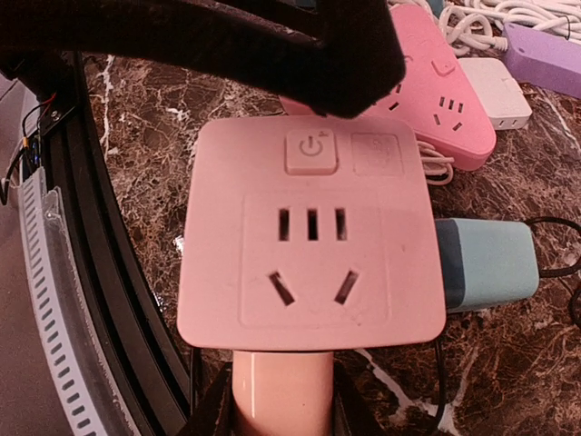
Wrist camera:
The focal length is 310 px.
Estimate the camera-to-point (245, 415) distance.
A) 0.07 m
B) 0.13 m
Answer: A)
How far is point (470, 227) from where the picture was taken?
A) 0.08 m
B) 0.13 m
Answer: A)
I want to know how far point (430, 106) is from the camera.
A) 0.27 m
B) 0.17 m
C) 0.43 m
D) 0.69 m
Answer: B)
